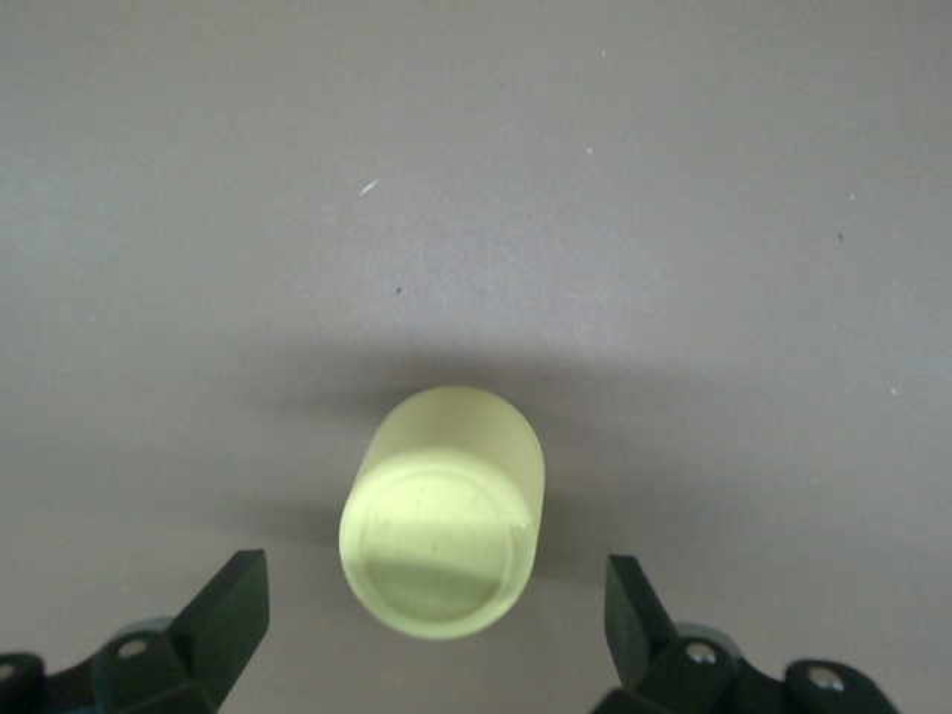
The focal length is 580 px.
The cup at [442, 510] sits 18 mm from the gripper's fingertips.
